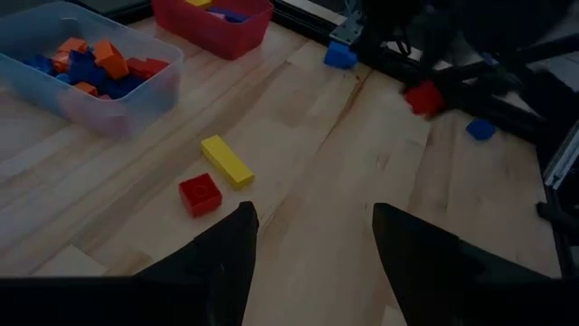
The horizontal and vertical correction to target the orange block at pixel (109, 60) is 22.3 cm to the left and 5.5 cm up.
Seen from the wrist camera, the red block at pixel (200, 193) is offset from the fingertips by 10.2 cm to the left.
The off-center distance of the yellow bar at pixel (215, 149) from the gripper centerline is 9.9 cm to the left.
The distance between the lens and the orange block at pixel (109, 60) is 33.8 cm.
